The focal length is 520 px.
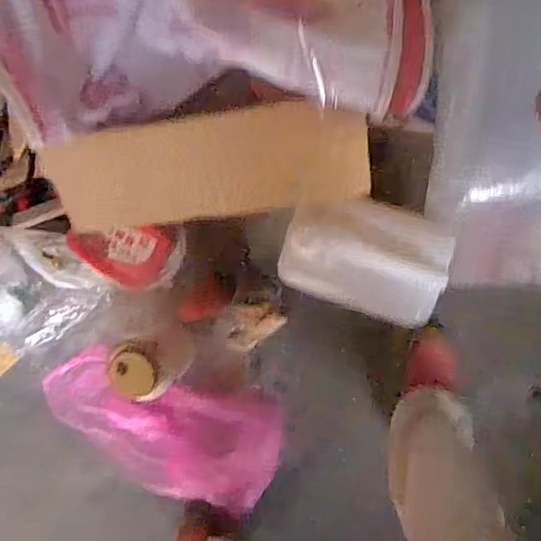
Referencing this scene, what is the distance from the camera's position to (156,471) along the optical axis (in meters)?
1.109

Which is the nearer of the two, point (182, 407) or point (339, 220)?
point (339, 220)

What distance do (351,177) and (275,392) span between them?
494 mm

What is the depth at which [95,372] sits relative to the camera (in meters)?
1.083

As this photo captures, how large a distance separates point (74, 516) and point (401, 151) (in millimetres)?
996

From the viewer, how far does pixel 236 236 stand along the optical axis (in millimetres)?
1036

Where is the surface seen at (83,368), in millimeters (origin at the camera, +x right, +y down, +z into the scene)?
(-388, 203, 1085)

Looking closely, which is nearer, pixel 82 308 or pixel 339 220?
pixel 339 220

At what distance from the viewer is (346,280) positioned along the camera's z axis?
0.832 meters

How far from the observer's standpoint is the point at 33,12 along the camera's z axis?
44.4 cm

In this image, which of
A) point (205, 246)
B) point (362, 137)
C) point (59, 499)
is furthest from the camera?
point (59, 499)

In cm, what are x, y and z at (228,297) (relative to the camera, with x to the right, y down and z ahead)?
(-8.6, 5.5, 106.3)

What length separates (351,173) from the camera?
78.5cm

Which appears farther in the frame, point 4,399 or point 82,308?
point 4,399

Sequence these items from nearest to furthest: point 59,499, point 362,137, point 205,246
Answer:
point 362,137 < point 205,246 < point 59,499

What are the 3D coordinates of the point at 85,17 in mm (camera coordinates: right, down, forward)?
(-169, -231, 478)

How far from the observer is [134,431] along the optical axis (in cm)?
109.3

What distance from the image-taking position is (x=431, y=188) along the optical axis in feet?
2.551

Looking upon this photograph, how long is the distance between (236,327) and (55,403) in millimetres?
399

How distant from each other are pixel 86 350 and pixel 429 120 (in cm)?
79.7

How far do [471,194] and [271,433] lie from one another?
617 mm

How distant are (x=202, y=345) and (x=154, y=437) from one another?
22.4 cm

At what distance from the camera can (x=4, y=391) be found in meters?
1.158
